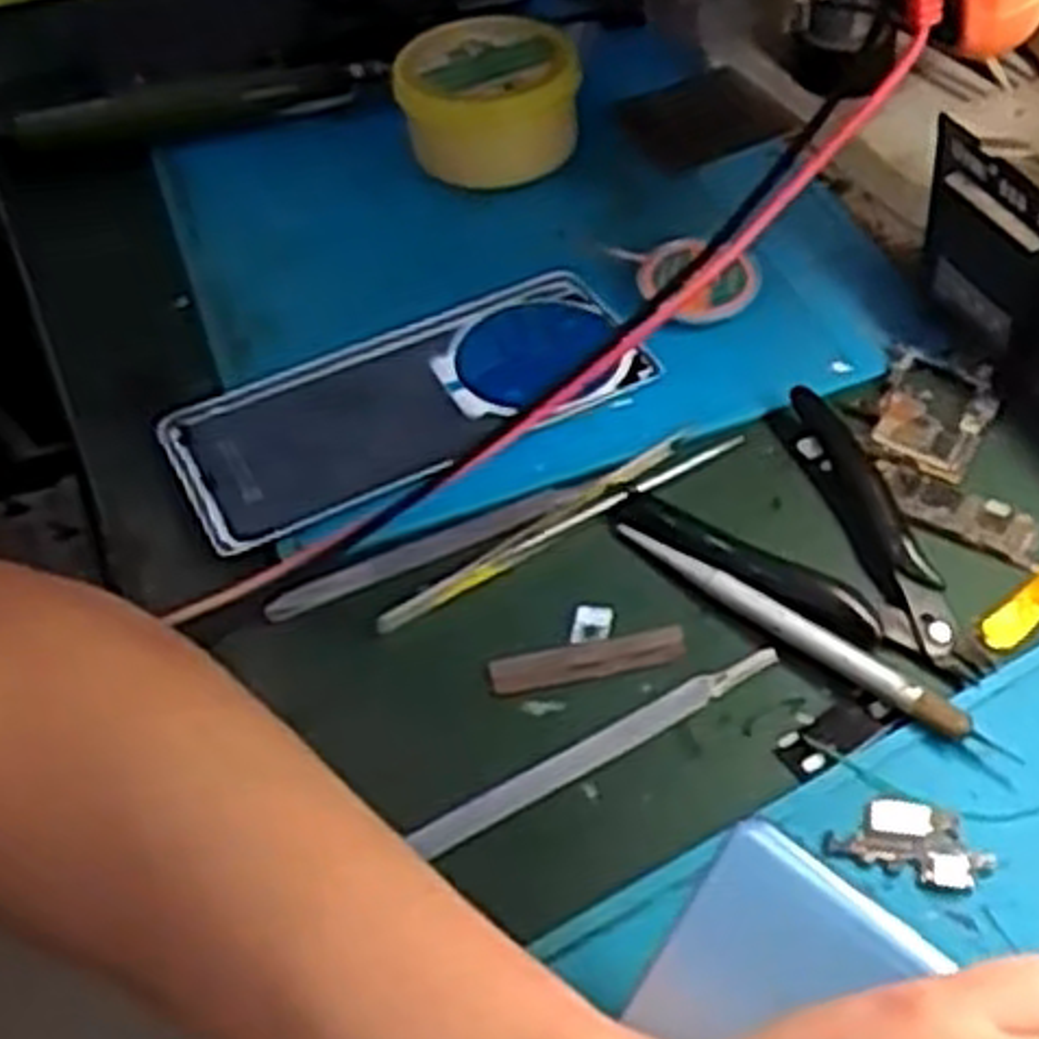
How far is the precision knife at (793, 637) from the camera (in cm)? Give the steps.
Edges: (617, 524), (985, 742)
Physical size across the view ≈ 12.8 cm
Size in the image = √((985 − 617)² + (742 − 524)²) = 428 px
Focal length ≈ 1400 px
Depth = focal length × physical size ÷ size in the image = 1400 × 12.8 ÷ 428 = 41.9 cm
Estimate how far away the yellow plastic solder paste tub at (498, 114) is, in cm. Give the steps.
Edges: (390, 82), (582, 82)
Physical size across the view ≈ 8.2 cm
Size in the image = 582 − 390 = 192 px
Depth = focal length × physical size ÷ size in the image = 1400 × 8.2 ÷ 192 = 59.8 cm
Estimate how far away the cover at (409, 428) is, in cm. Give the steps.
Edges: (179, 489), (616, 323)
Physical size across the view ≈ 16.5 cm
Size in the image = √((616 − 179)² + (489 − 323)²) = 467 px
Depth = focal length × physical size ÷ size in the image = 1400 × 16.5 ÷ 467 = 49.5 cm
